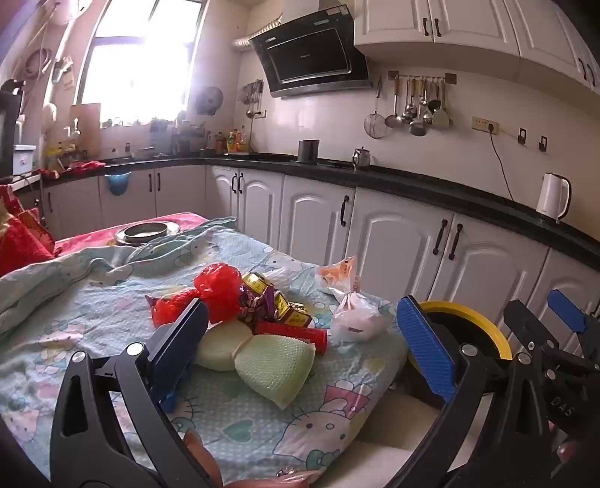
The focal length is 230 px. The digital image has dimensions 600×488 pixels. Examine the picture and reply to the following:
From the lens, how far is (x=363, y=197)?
0.861 meters

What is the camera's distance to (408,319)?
0.311 ft

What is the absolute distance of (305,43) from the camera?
113.5 centimetres

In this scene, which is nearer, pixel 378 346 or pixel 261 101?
pixel 378 346

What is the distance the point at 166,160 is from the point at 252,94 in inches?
44.49

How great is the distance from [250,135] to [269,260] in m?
1.886

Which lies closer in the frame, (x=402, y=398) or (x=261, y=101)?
(x=402, y=398)

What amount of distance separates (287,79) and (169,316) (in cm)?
185.1

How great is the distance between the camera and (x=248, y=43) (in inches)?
65.71

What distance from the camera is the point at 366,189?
84.6cm

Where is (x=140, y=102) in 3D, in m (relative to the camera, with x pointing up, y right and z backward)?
(1.202, -1.404, -1.405)

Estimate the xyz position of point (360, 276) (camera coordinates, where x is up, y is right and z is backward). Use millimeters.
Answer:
(-158, 254, -944)

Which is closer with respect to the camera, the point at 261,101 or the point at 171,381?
the point at 171,381

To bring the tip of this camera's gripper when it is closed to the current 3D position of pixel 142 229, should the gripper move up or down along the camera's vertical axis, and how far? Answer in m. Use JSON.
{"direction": "up", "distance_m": 0.063}

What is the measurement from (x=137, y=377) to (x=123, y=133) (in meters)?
2.193

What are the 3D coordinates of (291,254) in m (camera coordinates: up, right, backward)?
(-0.079, -0.040, -1.189)

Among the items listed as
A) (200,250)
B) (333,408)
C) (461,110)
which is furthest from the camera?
(461,110)

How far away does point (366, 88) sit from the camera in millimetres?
1224

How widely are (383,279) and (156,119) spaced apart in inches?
84.16

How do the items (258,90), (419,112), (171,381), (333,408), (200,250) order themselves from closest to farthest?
(171,381) → (333,408) → (200,250) → (419,112) → (258,90)

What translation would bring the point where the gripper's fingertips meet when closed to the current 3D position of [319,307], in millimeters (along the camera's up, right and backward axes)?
(-75, 33, -233)

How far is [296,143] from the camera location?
170.6 centimetres

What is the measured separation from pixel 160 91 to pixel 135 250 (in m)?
1.981

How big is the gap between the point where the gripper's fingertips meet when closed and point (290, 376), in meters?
0.118

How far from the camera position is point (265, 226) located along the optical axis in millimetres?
1287

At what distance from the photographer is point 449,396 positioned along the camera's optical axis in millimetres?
51

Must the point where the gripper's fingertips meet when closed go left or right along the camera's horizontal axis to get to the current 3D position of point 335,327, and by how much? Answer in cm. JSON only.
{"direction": "right", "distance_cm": 4.6}
